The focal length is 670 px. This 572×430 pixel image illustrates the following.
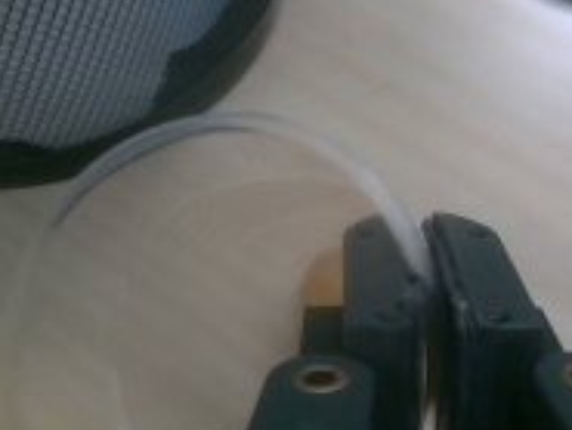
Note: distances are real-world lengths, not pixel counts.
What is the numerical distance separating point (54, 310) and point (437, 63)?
0.151 metres

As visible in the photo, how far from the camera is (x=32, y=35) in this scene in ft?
0.562

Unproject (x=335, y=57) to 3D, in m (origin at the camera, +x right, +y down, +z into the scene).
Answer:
(0.018, -0.057, 0.242)

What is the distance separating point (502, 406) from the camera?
0.245 feet

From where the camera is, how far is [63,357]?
0.194m

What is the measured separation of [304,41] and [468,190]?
0.269 ft

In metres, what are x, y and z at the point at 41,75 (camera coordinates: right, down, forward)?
(-0.063, -0.036, 0.183)

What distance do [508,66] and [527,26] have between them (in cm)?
2.2

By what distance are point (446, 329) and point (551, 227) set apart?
0.139 meters

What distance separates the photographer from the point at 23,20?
0.166 meters

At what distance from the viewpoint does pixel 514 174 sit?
21.6 cm

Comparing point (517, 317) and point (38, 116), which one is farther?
point (38, 116)

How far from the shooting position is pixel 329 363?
7.4cm

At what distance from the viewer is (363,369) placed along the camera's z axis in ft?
0.235

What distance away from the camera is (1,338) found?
0.656ft

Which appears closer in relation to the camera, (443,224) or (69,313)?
(443,224)

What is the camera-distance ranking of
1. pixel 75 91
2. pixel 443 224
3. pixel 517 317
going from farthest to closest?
pixel 75 91 > pixel 443 224 > pixel 517 317
